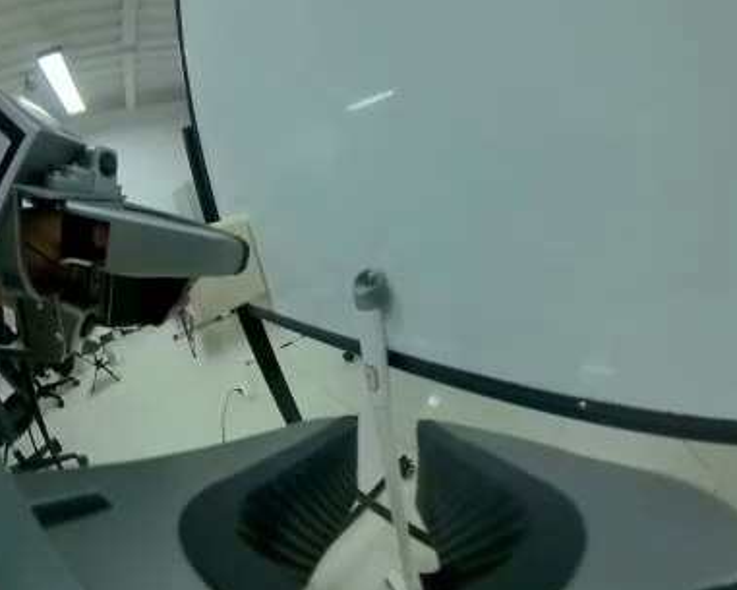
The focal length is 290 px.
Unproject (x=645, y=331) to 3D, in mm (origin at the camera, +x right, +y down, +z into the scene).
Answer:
(137, 22, 111)

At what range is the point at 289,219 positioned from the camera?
280mm

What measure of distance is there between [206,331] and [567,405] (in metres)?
3.085

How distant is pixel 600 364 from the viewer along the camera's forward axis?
0.134 metres

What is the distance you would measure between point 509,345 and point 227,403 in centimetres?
183.5

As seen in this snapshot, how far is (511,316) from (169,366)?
272.4cm

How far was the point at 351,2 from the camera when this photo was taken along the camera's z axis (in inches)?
5.28

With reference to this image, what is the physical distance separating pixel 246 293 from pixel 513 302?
33.2cm

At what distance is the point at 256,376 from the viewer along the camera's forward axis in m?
1.835

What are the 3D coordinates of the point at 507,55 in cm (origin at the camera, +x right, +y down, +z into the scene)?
(6.4, -11.1, 10.0)

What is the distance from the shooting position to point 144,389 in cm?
191.6

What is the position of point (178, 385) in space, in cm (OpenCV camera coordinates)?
(-136.2, 67.1, 188.7)

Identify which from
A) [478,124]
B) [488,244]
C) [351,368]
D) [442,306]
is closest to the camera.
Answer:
[478,124]

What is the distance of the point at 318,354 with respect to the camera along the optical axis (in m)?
1.921

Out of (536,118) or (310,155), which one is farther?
(310,155)

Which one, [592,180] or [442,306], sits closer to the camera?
[592,180]

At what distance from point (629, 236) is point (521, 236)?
53mm

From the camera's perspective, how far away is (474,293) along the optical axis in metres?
0.173

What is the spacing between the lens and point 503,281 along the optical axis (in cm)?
15.6

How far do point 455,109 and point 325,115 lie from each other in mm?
105

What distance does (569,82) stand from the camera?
0.293 feet

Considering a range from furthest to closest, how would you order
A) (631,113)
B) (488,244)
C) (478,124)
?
(488,244), (478,124), (631,113)

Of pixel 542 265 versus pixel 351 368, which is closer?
pixel 542 265
